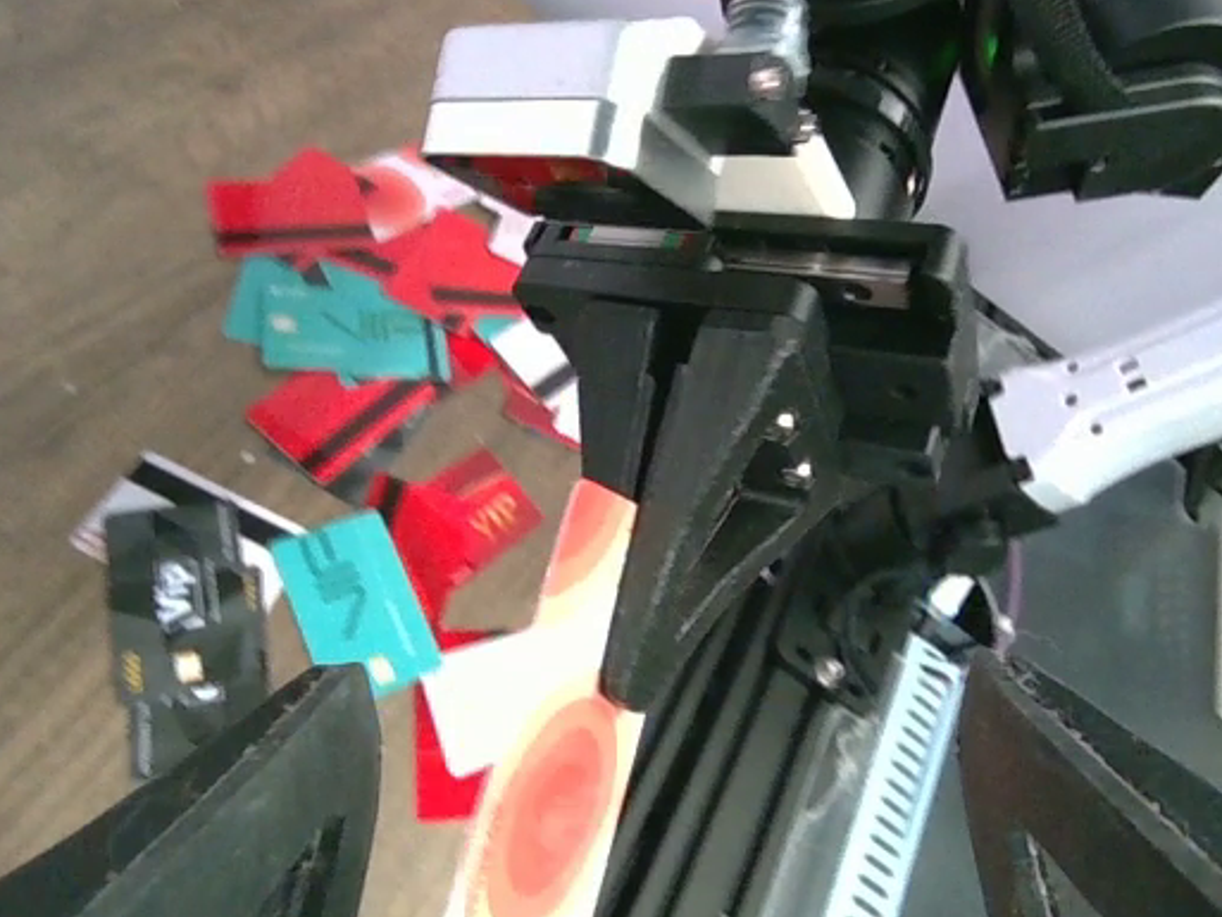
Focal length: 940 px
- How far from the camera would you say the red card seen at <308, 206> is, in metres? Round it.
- 0.55 metres
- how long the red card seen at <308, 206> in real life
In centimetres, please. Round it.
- 9 centimetres
